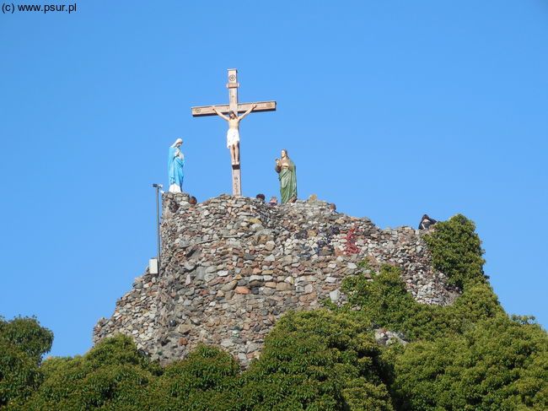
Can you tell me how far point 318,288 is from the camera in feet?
172

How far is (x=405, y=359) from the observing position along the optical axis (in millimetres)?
48969

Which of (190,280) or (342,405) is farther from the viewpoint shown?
(190,280)

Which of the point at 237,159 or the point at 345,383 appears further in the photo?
the point at 237,159

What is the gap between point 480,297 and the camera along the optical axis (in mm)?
53250

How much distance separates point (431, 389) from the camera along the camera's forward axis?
158 feet

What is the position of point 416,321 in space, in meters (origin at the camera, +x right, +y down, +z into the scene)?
(4.60, 3.74, 51.78)

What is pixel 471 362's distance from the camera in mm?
48188

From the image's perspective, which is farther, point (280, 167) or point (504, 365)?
point (280, 167)

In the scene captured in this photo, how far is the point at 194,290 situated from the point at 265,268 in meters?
2.44

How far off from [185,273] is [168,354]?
10.2 feet

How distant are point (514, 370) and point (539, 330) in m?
2.27

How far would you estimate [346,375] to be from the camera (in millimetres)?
45594

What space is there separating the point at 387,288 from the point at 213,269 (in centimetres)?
574

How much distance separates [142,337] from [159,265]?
8.98 feet

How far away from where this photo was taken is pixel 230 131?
2237 inches

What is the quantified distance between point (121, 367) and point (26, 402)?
2.87 meters

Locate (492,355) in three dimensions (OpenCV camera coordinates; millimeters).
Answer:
(6560, 4499, 47906)

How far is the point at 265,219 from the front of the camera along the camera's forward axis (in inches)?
2125

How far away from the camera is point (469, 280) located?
179 ft

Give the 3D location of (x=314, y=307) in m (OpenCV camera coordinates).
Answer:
(1.32, 3.30, 51.72)
